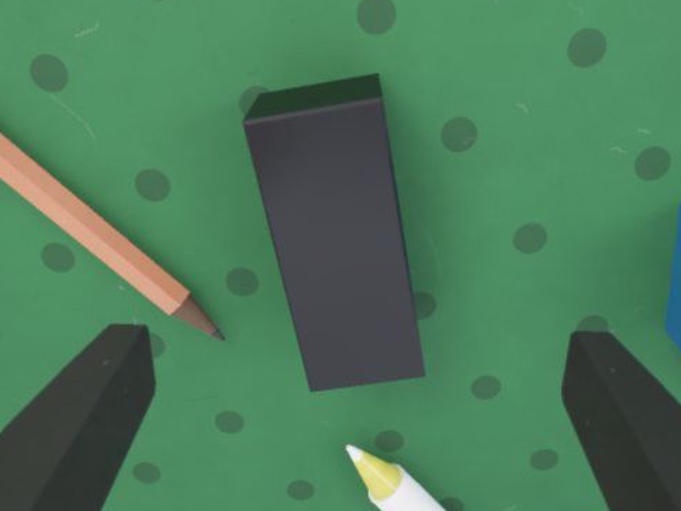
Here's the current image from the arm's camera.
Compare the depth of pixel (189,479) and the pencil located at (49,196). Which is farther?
Pixel (189,479).
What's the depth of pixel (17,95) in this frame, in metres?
0.144m.
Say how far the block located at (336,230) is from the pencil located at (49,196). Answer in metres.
0.068m.
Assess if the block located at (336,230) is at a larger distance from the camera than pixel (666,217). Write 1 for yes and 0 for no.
0
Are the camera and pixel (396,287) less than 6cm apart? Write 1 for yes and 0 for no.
0
